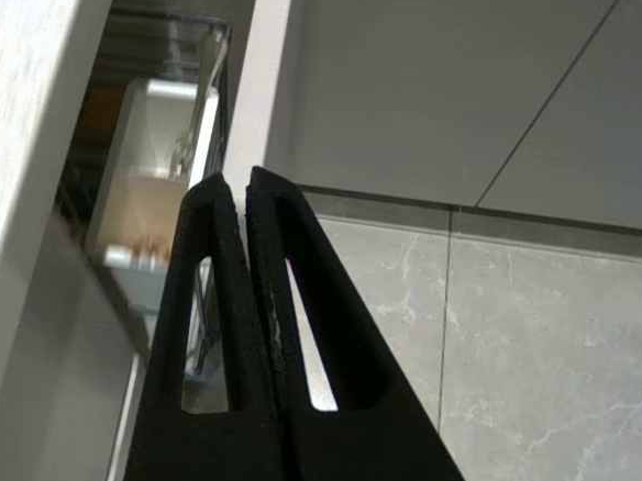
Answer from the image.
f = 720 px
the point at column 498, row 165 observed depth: 99.3 centimeters
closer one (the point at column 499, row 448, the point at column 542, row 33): the point at column 542, row 33
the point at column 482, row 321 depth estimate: 114.4 centimeters
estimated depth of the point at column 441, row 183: 105.4 centimeters
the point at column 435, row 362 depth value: 111.4 centimeters
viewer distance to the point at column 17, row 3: 26.4 centimeters
